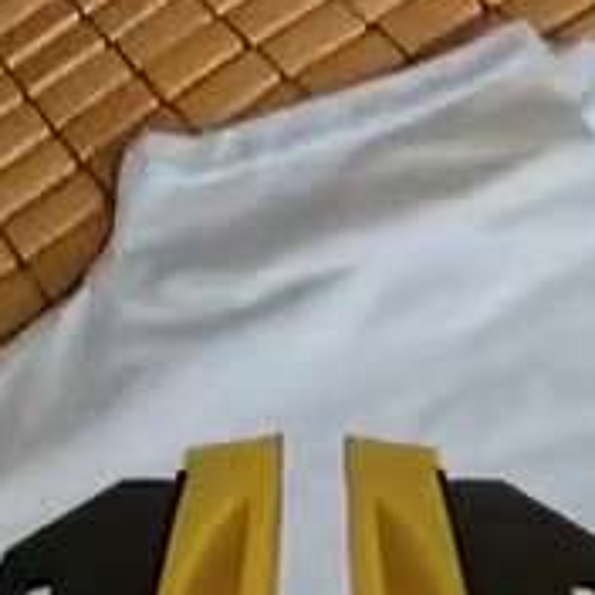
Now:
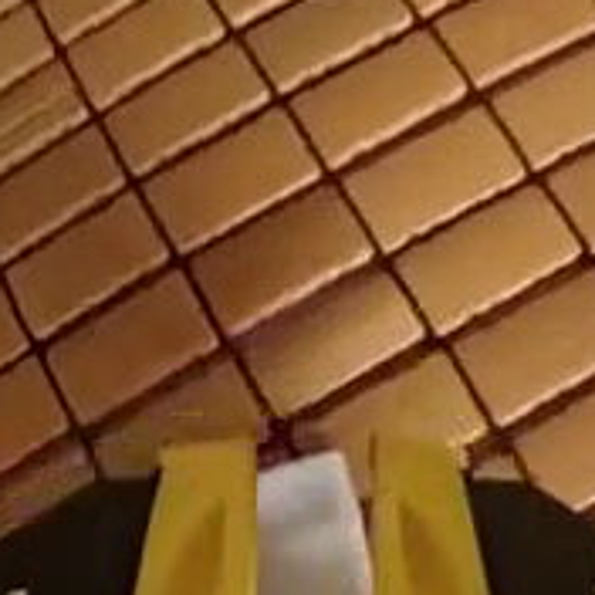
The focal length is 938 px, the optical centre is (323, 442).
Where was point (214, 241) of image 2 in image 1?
out of view
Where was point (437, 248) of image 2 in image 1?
out of view
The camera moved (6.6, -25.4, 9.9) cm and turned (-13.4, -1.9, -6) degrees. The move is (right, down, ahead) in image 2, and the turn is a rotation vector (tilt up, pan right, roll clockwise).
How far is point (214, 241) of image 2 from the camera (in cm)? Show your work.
Same point in image 1: out of view, so can't triangulate
Estimated depth ≈ 23.8 cm
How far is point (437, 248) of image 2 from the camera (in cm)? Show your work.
Same point in image 1: out of view, so can't triangulate
Estimated depth ≈ 22.8 cm
